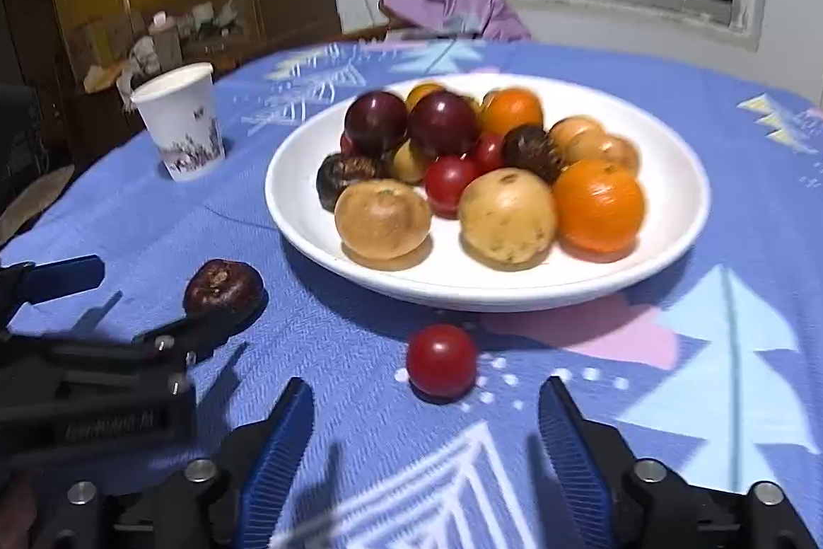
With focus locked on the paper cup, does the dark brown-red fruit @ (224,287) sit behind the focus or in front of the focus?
in front of the focus

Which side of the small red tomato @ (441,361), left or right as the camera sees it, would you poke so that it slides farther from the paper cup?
left

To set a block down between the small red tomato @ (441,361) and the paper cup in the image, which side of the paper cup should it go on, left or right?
right

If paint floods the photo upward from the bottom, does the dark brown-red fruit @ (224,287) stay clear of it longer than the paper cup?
no

